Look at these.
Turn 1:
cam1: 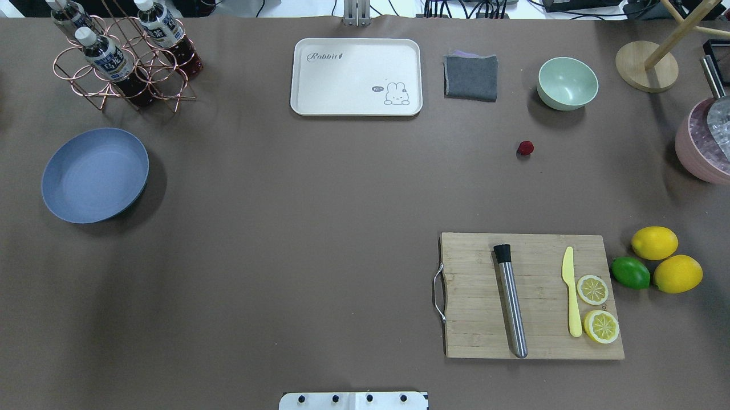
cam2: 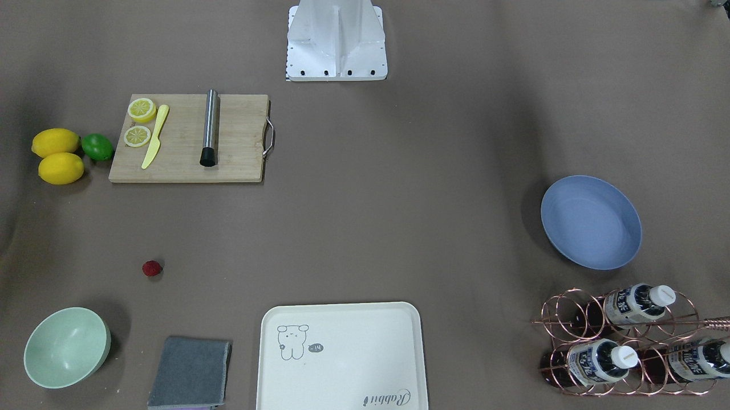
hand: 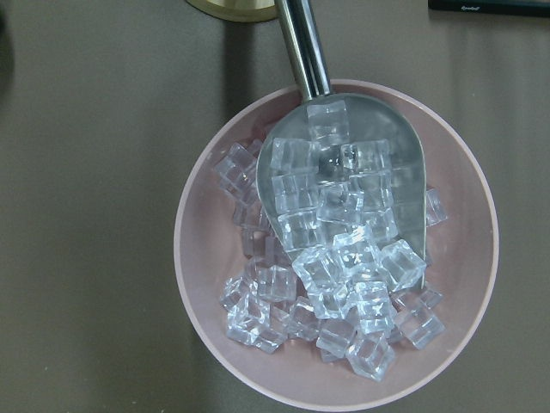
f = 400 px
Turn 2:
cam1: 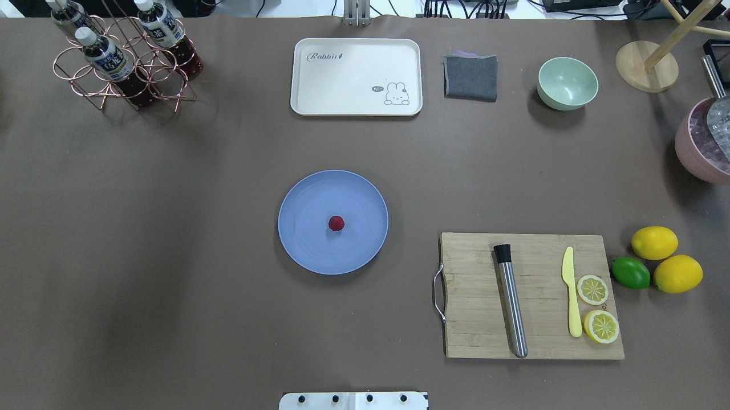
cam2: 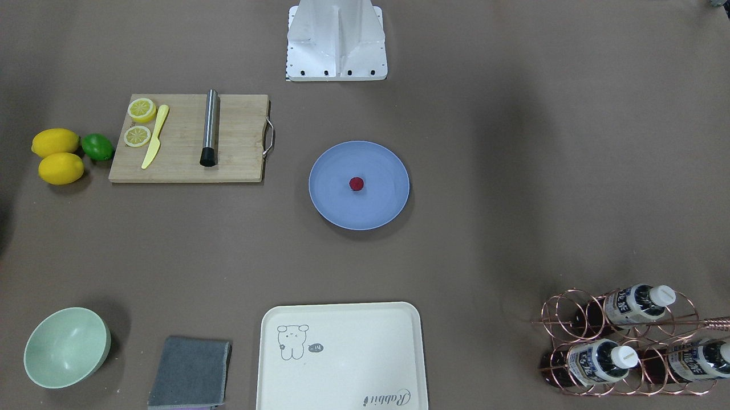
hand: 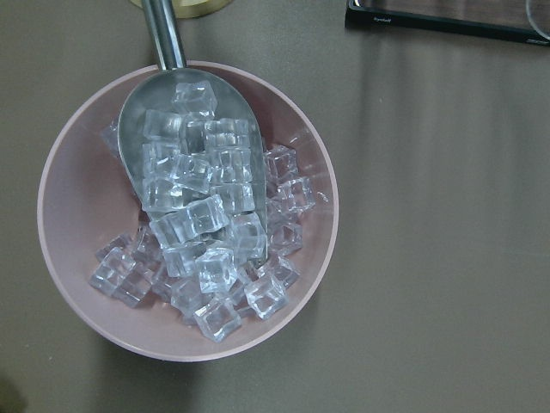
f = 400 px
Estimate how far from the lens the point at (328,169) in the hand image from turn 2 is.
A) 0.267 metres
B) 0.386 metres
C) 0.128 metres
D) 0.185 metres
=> A
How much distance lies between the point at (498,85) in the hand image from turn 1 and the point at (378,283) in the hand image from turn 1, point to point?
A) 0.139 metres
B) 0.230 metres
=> B
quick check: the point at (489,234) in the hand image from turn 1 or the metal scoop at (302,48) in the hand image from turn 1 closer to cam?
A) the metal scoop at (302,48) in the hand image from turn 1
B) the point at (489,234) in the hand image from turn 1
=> A
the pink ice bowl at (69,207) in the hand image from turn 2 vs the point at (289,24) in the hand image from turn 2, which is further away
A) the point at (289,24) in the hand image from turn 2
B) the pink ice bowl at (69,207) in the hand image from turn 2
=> A
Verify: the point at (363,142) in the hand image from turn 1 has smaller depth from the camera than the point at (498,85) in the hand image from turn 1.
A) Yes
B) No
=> A
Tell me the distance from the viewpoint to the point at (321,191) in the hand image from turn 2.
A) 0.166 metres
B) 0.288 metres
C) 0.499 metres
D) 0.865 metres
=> B
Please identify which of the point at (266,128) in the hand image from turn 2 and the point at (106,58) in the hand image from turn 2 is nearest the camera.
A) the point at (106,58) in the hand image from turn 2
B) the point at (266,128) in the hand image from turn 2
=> B
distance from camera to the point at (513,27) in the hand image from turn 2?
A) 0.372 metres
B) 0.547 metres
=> A
